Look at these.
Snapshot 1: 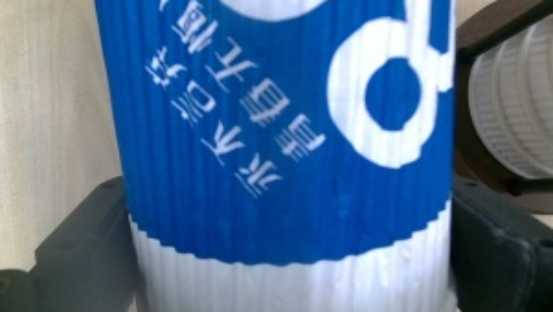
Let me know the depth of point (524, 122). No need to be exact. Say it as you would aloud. Sixteen centimetres.
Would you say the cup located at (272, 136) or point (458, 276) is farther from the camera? Point (458, 276).
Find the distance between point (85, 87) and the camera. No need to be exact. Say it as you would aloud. Eighteen centimetres.
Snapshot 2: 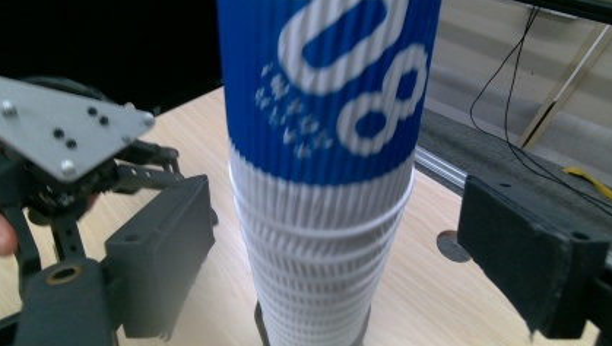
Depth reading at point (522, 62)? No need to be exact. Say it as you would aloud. One hundred thirty centimetres.
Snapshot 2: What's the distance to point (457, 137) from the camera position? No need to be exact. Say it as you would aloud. One hundred fifty-one centimetres.
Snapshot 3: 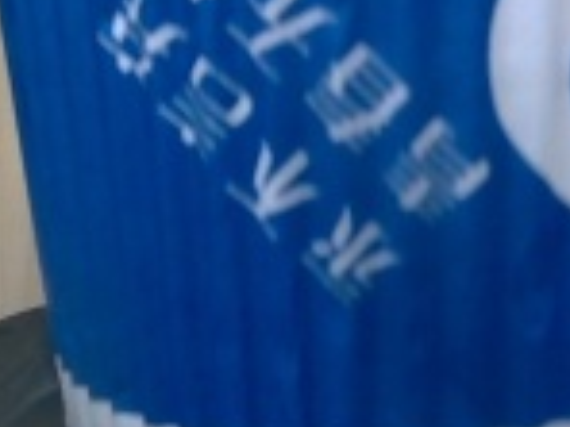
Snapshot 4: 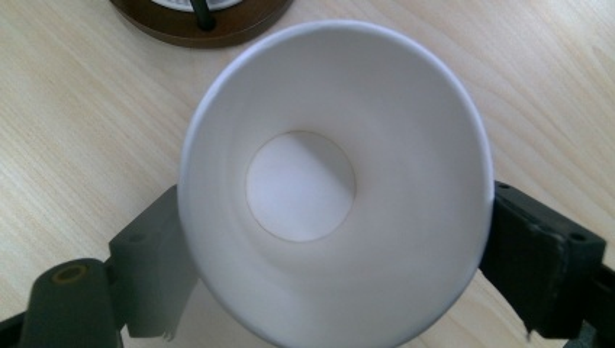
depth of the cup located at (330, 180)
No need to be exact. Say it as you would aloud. Fifteen centimetres.
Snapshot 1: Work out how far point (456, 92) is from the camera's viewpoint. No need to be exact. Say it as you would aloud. Nineteen centimetres.
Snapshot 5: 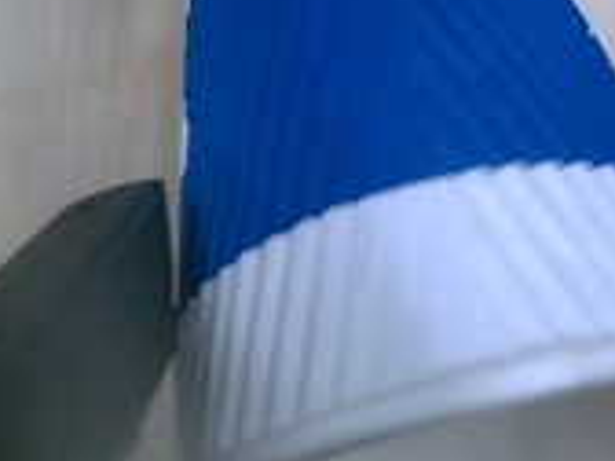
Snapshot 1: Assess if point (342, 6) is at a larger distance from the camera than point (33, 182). No.
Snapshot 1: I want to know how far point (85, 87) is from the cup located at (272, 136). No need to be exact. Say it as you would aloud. Sixteen centimetres.
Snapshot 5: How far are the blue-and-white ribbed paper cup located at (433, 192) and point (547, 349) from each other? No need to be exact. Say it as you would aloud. Two centimetres.
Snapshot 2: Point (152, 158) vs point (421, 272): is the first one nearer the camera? Yes.
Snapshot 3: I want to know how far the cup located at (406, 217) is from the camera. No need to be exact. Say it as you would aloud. Four centimetres.
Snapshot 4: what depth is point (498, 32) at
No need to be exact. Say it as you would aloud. Eighteen centimetres.
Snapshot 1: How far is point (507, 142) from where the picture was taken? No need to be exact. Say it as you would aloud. Seventeen centimetres.
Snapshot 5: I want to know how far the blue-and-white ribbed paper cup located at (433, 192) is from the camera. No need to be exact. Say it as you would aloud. Eight centimetres.
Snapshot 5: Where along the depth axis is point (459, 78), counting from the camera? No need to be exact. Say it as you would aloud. Nine centimetres.
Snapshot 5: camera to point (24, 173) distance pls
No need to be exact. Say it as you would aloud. Seventeen centimetres.
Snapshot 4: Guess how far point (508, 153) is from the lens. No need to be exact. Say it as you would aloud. Eighteen centimetres.
